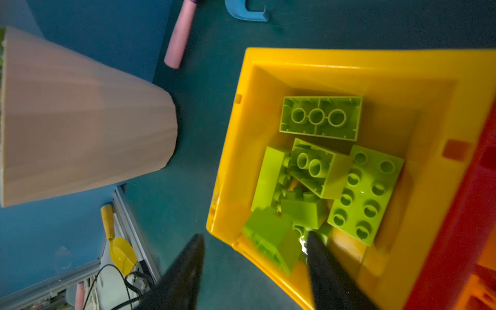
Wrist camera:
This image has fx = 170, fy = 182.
Q1. how far in front of the tool tip is the lime green lego located at x=359, y=209, along the approach
Give it in cm.
A1. about 2.8 cm

Q2. What's the spacing between the jaw tips and the small green brick located at x=274, y=178 (cm)?
A2. about 6.5 cm

Q3. Which side would I find the lime green lego located at x=359, y=209 on relative to my fingers, left or right?
A3. right

